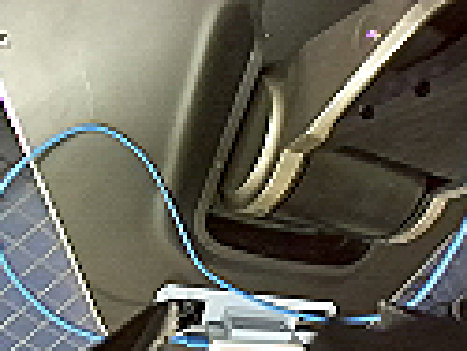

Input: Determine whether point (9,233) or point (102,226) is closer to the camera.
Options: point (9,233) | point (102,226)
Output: point (102,226)
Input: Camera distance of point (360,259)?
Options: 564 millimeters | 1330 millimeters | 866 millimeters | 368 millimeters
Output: 368 millimeters
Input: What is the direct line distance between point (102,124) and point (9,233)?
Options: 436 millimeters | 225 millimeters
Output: 436 millimeters
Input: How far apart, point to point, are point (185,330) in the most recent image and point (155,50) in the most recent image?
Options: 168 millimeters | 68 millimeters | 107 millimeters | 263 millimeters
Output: 263 millimeters
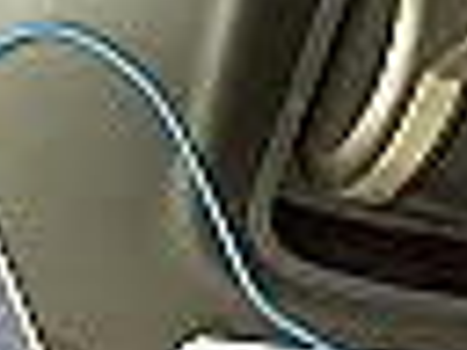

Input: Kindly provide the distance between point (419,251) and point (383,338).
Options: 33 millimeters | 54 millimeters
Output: 54 millimeters
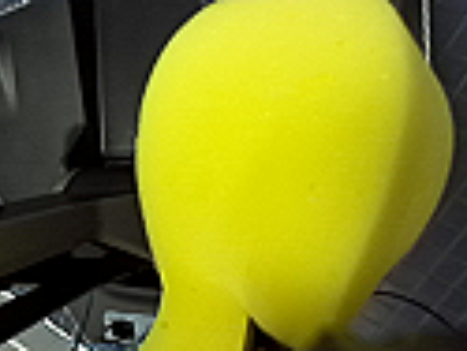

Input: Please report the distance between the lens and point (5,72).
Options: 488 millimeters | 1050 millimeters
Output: 488 millimeters
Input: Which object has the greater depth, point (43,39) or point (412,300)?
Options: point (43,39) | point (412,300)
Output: point (412,300)
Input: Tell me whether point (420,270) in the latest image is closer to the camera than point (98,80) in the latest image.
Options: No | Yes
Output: No
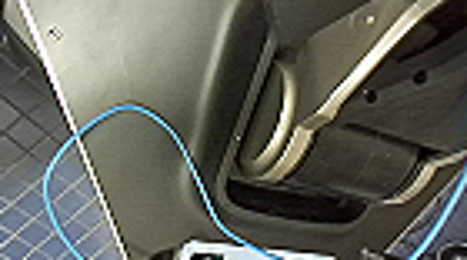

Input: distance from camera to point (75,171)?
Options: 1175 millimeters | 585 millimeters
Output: 585 millimeters
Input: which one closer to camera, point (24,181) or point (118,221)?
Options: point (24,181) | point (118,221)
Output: point (118,221)
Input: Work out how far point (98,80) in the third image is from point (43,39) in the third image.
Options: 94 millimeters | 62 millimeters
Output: 94 millimeters
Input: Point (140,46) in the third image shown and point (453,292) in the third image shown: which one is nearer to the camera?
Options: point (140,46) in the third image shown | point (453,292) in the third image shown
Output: point (140,46) in the third image shown
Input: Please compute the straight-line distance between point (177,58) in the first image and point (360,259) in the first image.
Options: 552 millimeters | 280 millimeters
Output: 280 millimeters
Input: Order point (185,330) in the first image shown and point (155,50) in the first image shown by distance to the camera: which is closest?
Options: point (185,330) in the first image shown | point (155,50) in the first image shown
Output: point (155,50) in the first image shown
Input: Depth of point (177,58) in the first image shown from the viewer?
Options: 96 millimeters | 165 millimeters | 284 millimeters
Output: 284 millimeters
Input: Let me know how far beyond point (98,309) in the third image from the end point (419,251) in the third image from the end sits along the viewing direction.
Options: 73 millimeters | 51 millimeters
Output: 51 millimeters
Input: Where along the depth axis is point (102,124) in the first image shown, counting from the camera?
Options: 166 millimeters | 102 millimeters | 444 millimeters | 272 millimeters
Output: 272 millimeters
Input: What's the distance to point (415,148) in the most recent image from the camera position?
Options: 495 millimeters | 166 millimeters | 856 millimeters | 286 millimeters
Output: 286 millimeters
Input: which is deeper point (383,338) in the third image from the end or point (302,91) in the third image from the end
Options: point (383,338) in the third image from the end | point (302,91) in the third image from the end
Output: point (383,338) in the third image from the end
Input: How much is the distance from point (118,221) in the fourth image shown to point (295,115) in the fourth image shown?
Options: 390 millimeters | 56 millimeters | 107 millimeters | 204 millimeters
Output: 204 millimeters
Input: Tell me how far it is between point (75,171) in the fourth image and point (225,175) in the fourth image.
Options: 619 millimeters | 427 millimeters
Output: 427 millimeters
